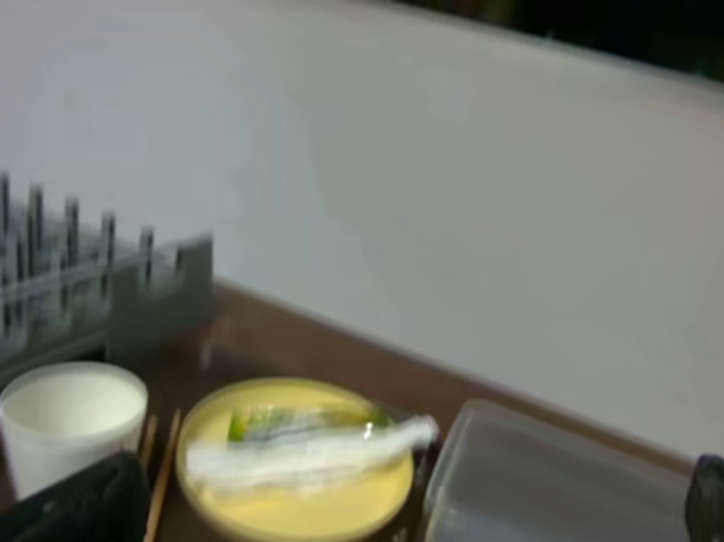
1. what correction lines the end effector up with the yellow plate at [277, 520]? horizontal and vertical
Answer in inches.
left by 3.8 and down by 9.1
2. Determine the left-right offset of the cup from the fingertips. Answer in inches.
left by 8.5
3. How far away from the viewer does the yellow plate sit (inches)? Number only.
15.3
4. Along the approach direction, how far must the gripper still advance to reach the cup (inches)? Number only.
8.4
